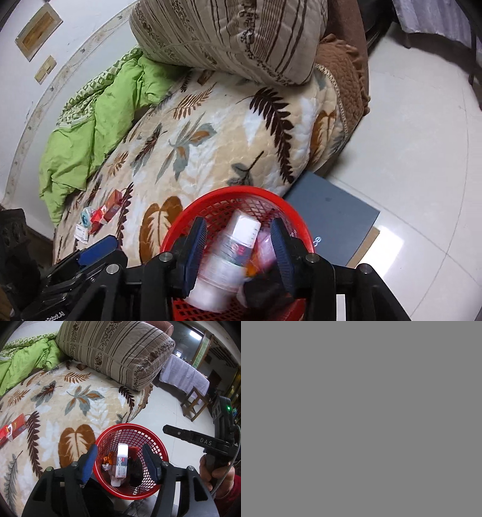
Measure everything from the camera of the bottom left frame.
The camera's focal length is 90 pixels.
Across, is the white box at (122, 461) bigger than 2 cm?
Yes.
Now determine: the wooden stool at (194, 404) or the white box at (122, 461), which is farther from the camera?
The wooden stool.
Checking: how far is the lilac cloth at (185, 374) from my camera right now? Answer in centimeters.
122.1 cm.
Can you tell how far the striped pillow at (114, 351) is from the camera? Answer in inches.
12.8 in.
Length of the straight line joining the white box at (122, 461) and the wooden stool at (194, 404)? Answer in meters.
1.551 m.
